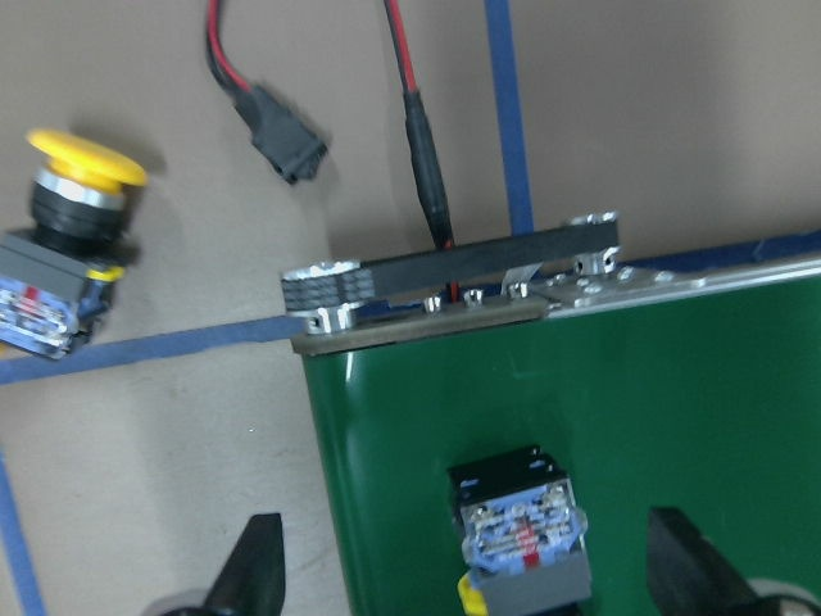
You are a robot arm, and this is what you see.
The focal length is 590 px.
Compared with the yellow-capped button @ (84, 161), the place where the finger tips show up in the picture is lower.
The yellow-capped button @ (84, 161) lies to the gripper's left.
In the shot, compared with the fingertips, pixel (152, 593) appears lower.
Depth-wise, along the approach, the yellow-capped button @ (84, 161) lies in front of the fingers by 2 in.
